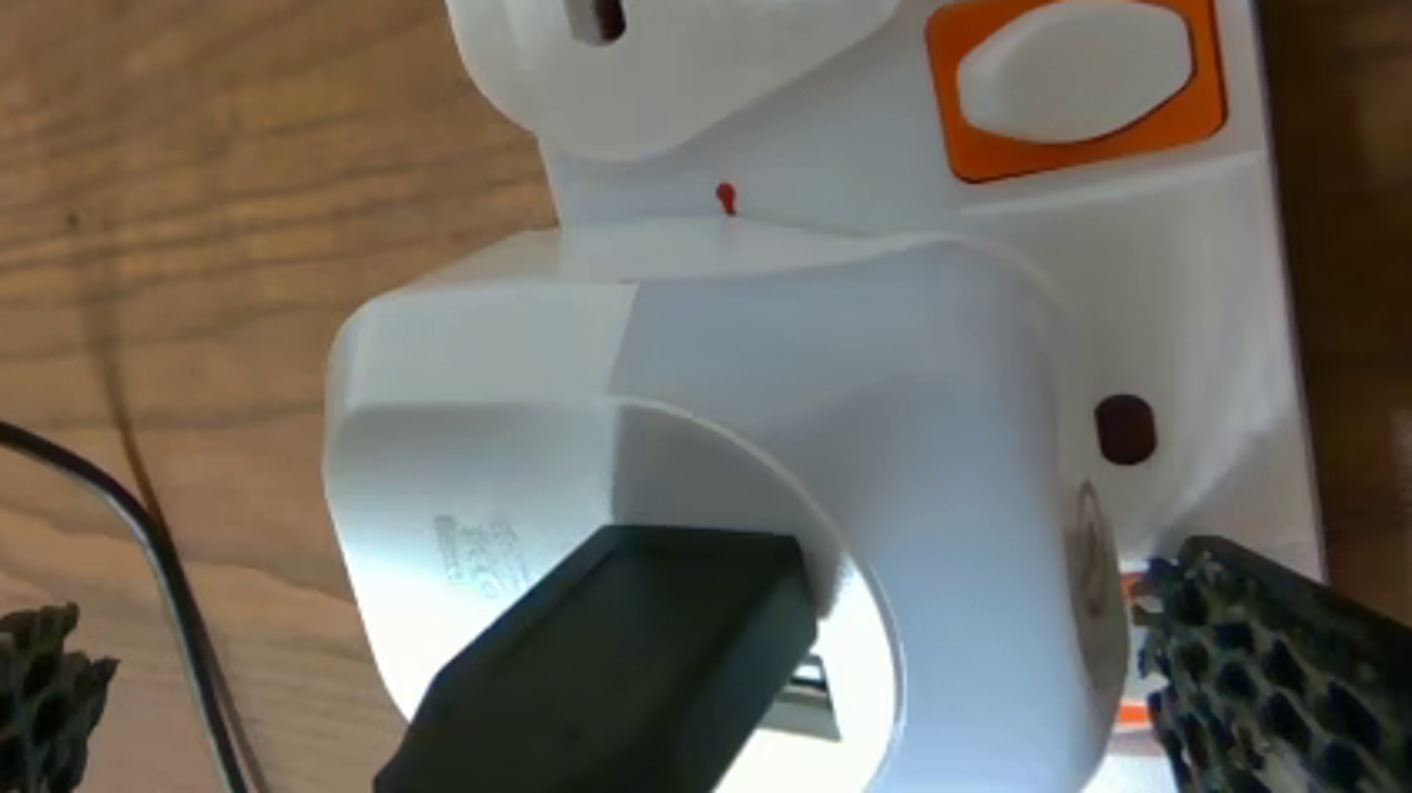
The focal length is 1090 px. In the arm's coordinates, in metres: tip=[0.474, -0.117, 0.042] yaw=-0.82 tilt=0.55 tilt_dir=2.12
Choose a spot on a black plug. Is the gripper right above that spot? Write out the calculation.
Black plug: pixel (590, 711)
Where the gripper would land: (796, 424)
Error right in the picture ≈ 0.017 m (measured parallel to the ground, though from here the point appears left of the landing spot)
Error up in the picture ≈ 0.023 m (measured parallel to the ground, though from here the point appears below the landing spot)
Picture right, in the arm's axes = (cos(yaw), sin(yaw)) = (cos(-0.82), sin(-0.82)) = (0.682, -0.731)
Picture up, in the arm's axes = (-sin(yaw), cos(yaw)) = (0.731, 0.682)
Move = error right * picture right + error up * picture up = 0.017 * (0.682, -0.731) + 0.023 * (0.731, 0.682) = (0.028, 0.003) m
New position = tip + move = (0.474, -0.117) + (0.028, 0.003) = (0.502, -0.114) m
Distance to move = sqrt(0.028^2 + 0.003^2) = 0.028 m
Lined up (within 0.02 m)? 0.028 >= 0.02, so no
